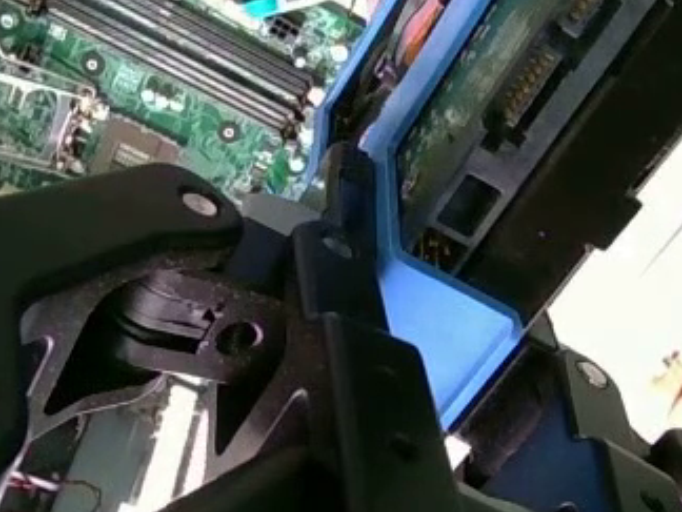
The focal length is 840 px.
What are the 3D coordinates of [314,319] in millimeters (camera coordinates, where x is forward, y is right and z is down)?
(102, -3, 8)

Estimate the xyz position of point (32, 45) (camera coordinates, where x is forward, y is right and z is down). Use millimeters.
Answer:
(414, -150, -103)

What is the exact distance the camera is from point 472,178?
0.433ft

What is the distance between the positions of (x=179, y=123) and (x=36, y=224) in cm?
35.6

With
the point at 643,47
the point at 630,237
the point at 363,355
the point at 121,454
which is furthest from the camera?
the point at 630,237

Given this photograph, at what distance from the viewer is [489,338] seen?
5.09 inches

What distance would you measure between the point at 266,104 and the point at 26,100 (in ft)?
0.41

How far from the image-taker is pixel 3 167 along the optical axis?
17.86 inches

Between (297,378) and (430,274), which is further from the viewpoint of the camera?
(430,274)

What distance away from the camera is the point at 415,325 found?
129 millimetres

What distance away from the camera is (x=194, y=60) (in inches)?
16.44

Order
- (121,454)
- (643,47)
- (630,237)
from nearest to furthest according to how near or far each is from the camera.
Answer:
(643,47) → (121,454) → (630,237)

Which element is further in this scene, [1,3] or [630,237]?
[630,237]

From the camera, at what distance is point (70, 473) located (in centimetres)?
41.5

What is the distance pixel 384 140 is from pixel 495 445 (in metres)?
0.06

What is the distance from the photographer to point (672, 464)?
11.8 cm

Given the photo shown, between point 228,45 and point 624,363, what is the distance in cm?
31.4

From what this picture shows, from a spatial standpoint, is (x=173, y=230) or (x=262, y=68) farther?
(x=262, y=68)

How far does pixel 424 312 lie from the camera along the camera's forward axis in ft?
0.42

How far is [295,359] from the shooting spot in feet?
0.33

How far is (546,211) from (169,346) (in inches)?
2.38

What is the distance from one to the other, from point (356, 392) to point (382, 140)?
8.4 centimetres

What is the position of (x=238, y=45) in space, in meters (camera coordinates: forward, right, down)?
(0.413, -0.050, -0.103)
